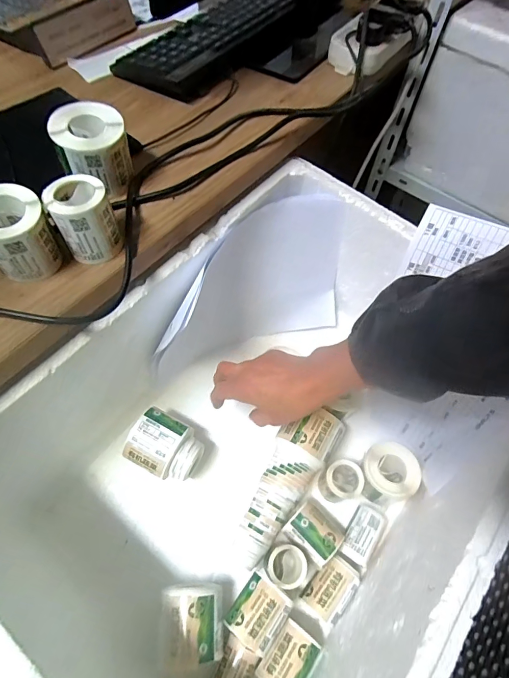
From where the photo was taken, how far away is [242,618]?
407mm

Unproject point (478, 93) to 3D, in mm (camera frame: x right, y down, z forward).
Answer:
(337, -370, 587)

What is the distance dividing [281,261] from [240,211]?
125mm

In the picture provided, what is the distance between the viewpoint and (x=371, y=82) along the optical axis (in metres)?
0.513

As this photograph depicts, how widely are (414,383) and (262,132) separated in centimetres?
33.0

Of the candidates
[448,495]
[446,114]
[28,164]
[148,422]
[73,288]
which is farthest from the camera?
[446,114]

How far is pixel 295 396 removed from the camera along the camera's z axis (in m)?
0.386

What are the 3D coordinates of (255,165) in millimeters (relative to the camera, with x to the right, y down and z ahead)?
(1, -204, 460)

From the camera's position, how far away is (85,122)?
367 mm

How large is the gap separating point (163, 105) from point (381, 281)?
36.2 centimetres

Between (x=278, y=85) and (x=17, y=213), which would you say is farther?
(x=278, y=85)

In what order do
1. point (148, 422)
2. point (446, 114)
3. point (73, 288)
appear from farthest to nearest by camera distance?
1. point (446, 114)
2. point (148, 422)
3. point (73, 288)

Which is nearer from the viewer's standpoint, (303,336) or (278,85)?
(278,85)

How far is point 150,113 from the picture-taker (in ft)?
1.610

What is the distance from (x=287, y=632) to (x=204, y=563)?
0.119m

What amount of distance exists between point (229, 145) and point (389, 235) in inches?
8.43

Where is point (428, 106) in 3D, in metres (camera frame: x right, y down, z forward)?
(0.289, -0.385, 0.647)

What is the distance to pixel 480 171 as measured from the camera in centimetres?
65.4

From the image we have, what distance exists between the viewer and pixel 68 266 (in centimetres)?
35.3

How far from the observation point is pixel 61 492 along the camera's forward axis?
1.559 ft

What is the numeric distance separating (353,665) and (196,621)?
153 mm

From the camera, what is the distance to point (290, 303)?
0.595m

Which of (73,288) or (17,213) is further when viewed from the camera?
(73,288)
